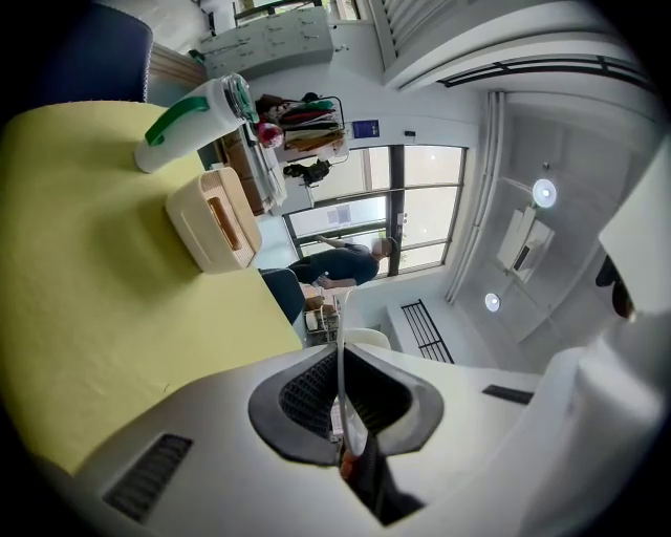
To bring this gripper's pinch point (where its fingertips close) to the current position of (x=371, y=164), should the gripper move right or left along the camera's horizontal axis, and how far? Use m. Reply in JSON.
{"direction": "right", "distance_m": 0.666}

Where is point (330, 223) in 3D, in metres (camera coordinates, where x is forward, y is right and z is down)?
(3.575, -0.171, -0.991)

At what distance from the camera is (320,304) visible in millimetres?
3720

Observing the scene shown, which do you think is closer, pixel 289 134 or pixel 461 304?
pixel 289 134

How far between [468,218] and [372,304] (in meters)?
3.830

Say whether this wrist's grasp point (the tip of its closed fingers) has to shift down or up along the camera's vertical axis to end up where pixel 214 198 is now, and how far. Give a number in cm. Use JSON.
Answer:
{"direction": "up", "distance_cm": 17.8}

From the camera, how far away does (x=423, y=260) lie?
4.662 metres

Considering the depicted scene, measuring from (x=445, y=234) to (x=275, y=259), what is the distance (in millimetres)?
4575

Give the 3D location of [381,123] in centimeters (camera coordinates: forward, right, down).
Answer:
(215.1, 74.2, -249.6)

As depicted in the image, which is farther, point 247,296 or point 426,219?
point 426,219

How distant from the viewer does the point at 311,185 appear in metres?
2.890

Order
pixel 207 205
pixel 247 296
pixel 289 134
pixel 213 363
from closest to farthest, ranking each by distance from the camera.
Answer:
pixel 207 205 < pixel 213 363 < pixel 247 296 < pixel 289 134

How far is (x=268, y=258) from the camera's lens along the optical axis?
235.6cm

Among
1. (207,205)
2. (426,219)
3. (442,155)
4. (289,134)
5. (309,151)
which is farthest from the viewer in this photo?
(426,219)

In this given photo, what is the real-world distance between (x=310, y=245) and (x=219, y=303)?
3.549 metres

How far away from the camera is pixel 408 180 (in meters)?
3.117

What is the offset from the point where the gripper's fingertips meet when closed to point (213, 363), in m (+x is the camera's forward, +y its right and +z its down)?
(0.168, -0.296, 0.170)

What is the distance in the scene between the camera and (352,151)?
2.654 meters

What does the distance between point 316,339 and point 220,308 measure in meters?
3.879

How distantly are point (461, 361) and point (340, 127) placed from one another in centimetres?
631.5

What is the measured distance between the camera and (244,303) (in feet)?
1.539

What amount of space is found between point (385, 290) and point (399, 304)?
1129 mm

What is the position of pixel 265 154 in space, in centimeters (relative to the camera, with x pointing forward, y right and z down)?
(150.2, -82.6, -128.3)

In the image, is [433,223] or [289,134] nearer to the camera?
[289,134]

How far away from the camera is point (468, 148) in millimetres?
2561

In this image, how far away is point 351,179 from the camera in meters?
3.015

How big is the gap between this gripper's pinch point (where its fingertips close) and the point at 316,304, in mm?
3726
